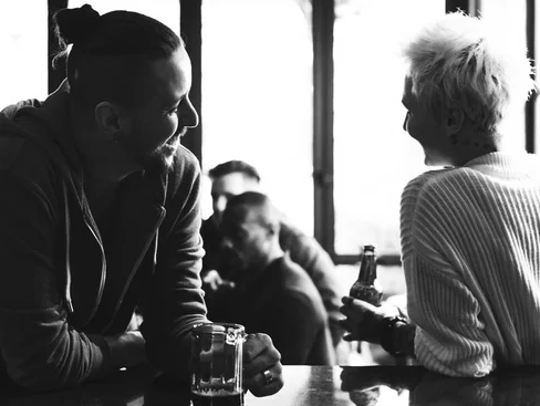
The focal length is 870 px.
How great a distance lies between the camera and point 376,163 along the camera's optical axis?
520 cm

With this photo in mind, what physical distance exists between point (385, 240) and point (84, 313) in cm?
397

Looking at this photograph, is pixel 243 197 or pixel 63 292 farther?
pixel 243 197

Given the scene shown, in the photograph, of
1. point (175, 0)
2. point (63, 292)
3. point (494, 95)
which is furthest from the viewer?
point (175, 0)

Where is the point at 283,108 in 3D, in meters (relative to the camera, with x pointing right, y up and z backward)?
(0.08, 0.56, -5.14)

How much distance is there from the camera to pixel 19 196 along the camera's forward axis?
120cm

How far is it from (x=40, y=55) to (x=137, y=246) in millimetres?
3945

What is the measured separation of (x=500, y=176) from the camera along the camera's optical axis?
144 centimetres

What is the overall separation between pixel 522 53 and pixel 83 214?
84 centimetres

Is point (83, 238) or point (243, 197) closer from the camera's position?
point (83, 238)

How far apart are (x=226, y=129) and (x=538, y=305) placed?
3.83m

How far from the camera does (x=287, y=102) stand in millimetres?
5127

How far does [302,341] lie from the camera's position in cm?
282

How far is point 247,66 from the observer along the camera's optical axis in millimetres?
5120

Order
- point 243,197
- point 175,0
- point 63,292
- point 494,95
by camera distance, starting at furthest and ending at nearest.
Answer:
point 175,0 > point 243,197 > point 494,95 > point 63,292

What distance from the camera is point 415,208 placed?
4.56ft

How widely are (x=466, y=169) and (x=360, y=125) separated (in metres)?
3.75

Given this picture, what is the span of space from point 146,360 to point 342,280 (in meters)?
3.78

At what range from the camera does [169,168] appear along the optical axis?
139 centimetres

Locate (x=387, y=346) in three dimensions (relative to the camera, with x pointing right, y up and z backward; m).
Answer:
(0.22, -0.27, -1.61)

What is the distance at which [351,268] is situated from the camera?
5.16m

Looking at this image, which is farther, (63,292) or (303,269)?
(303,269)

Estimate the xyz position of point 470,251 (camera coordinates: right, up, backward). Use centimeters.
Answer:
(32, -8, -137)
